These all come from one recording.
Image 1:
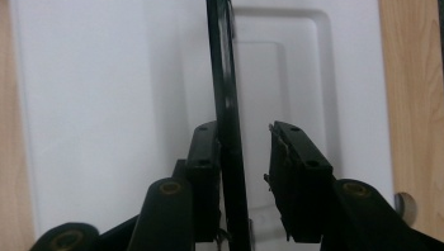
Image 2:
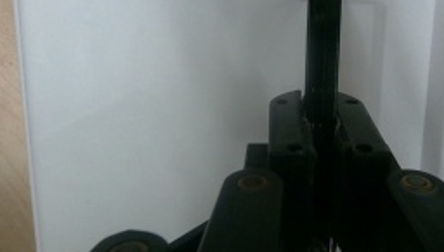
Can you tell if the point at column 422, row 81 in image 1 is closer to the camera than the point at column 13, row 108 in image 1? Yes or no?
no
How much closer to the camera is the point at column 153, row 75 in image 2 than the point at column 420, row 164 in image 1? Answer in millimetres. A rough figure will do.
159 millimeters
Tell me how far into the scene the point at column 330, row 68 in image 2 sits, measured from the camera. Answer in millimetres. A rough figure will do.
84 millimeters
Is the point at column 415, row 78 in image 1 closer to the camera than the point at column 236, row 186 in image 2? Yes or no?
no
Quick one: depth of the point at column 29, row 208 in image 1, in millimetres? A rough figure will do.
229 millimeters
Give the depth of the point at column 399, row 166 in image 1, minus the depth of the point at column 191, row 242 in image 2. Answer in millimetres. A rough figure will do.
263 millimeters
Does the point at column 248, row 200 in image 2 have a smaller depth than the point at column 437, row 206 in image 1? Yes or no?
yes
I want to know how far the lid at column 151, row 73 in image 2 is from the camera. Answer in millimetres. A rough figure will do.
186 millimeters
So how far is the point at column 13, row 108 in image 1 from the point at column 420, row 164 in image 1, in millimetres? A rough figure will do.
444 millimeters
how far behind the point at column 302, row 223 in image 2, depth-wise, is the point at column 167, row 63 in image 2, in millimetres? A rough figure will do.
104 millimeters
